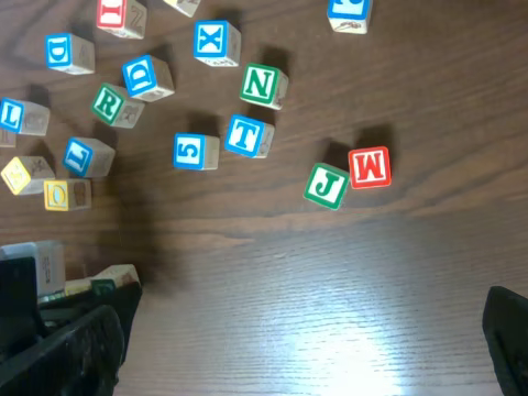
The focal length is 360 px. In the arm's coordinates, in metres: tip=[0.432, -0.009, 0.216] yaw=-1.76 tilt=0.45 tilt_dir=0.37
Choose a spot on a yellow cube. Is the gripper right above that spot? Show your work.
Yellow cube: pixel (68, 193)
Going straight down, the gripper lands at: (356, 224)
Error right in the picture ≈ -0.280 m
Error up in the picture ≈ 0.024 m
Picture right, in the arm's axes = (cos(yaw), sin(yaw)) = (cos(-1.76), sin(-1.76)) = (-0.188, -0.982)
Picture up, in the arm's axes = (-sin(yaw), cos(yaw)) = (0.982, -0.188)
Move = error right × picture right + error up × picture up = -0.280 × (-0.188, -0.982) + 0.024 × (0.982, -0.188) = (0.076, 0.270) m
New position = tip + move = (0.432, -0.009) + (0.076, 0.270) = (0.508, 0.261) m
Distance to move = √(0.076² + 0.270²) = 0.280 m
Lined up (within 0.02 m)? 0.280 ≥ 0.02, so no
